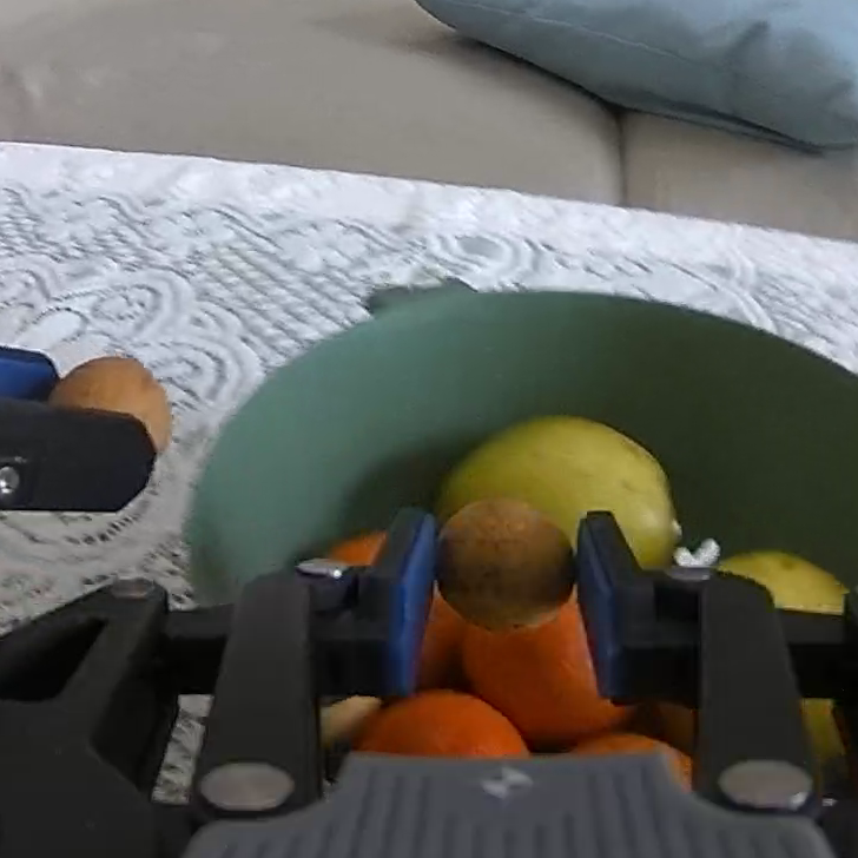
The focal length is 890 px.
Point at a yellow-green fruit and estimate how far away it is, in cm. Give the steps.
Position in the image: (569, 467)
Edges: (465, 457), (672, 506)
Size in pixels = √((672 - 465)² + (506 - 457)²) = 213 px
Physical size ≈ 6.0 cm
Distance from the camera = focal length × physical size / size in pixels = 890 × 6.0 / 213 = 25.1 cm
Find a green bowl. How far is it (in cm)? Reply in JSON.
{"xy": [779, 451], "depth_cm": 26.0}
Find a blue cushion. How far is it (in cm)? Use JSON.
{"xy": [740, 41], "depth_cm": 65.8}
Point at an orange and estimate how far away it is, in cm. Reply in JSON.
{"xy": [439, 723], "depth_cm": 17.7}
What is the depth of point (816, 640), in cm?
8.7
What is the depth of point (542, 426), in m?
0.254
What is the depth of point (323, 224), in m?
0.490
